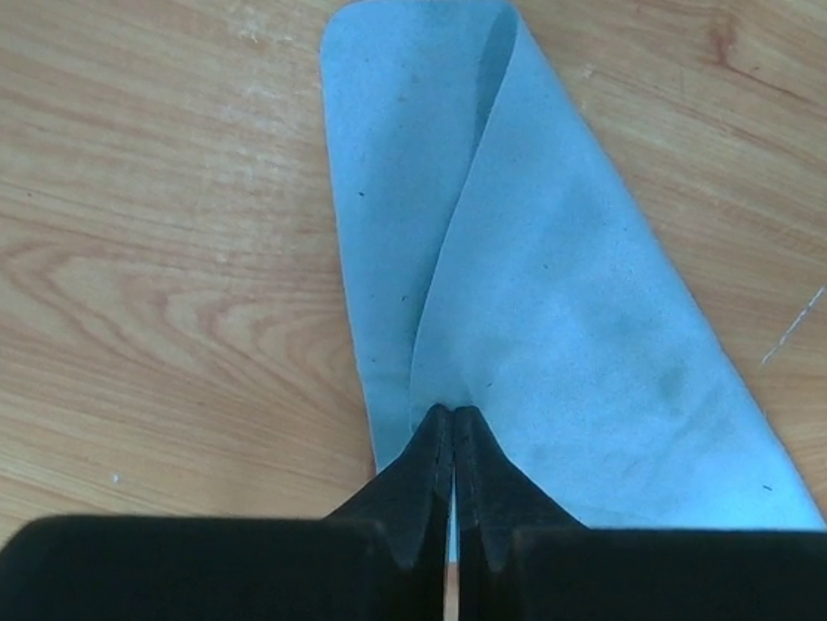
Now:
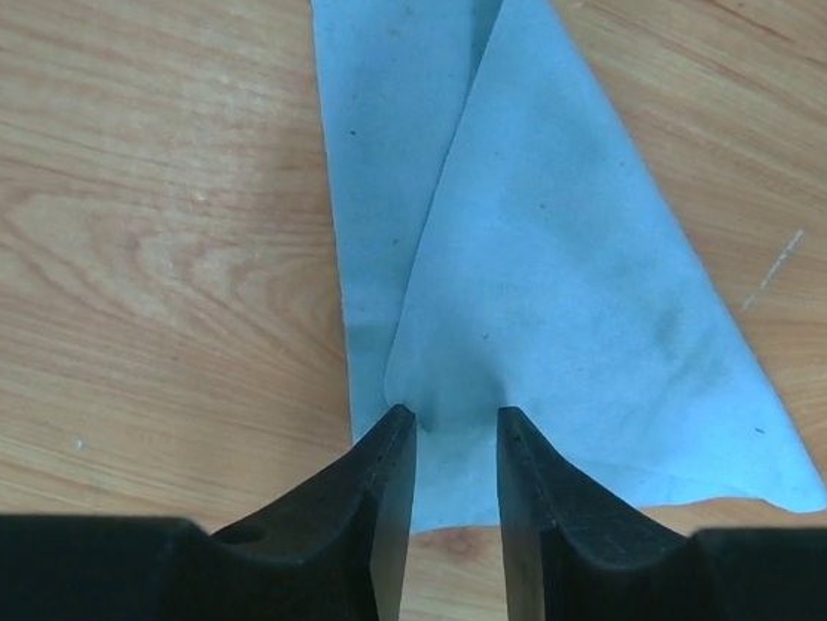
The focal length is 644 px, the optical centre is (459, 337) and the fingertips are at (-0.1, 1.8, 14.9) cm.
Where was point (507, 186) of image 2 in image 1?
[511, 247]
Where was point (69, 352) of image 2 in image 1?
[105, 396]
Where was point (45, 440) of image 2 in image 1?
[85, 473]
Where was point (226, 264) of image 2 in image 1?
[248, 319]
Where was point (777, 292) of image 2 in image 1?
[797, 348]
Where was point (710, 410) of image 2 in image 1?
[715, 465]
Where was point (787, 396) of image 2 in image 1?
[806, 450]
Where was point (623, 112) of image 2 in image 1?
[633, 175]
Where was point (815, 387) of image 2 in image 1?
out of view
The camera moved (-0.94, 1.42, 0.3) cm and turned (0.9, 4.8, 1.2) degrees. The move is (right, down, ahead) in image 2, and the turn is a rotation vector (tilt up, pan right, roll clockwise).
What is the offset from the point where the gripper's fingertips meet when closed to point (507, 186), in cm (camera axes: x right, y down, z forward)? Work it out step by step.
Match in image 1: (511, 247)
Lens distortion: small
Corrected for the turn = (511, 247) rotated by (-0.9, -4.8, -1.2) degrees = (455, 257)
Shift in y = 257 - 186 = 71 px
Pixels from centre = 257 - 337 = -80 px
Depth = (focal length * move down - pixels from centre * move ahead) / shift = (644 * 1.42 - (-80) * 0.3) / 71 = (914.48 - (-24)) / 71 = 938.48 / 71 = 13.2 cm
Right of the camera = (x - centre x) * depth / focal length = (507 - 459) * 13.2 / 644 = 1.0 cm
Down from the camera = (y - centre y) * depth / focal length = (186 - 337) * 13.2 / 644 = -3.1 cm
From the fingertips = (right, down, depth) - fingertips = (1.0, -3.1, 13.2) - (-0.1, 1.8, 14.9) = (1.1, -4.9, -1.7) cm
Is that point where the fingertips would close? no
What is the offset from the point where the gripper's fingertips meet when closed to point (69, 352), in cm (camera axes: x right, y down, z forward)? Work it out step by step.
Match in image 1: (105, 396)
Lens distortion: small
Corrected for the turn = (105, 396) rotated by (-0.9, -4.8, -1.2) degrees = (32, 418)
Shift in y = 418 - 352 = 66 px
Pixels from centre = 418 - 337 = 81 px
Depth = (focal length * move down - pixels from centre * move ahead) / shift = (644 * 1.42 - 81 * 0.3) / 66 = (914.48 - 24.3) / 66 = 890.18 / 66 = 13.5 cm
Right of the camera = (x - centre x) * depth / focal length = (69 - 459) * 13.5 / 644 = -8.2 cm
Down from the camera = (y - centre y) * depth / focal length = (352 - 337) * 13.5 / 644 = 0.3 cm
From the fingertips = (right, down, depth) - fingertips = (-8.2, 0.3, 13.5) - (-0.1, 1.8, 14.9) = (-8.1, -1.5, -1.4) cm
Is that point where the fingertips would close? no
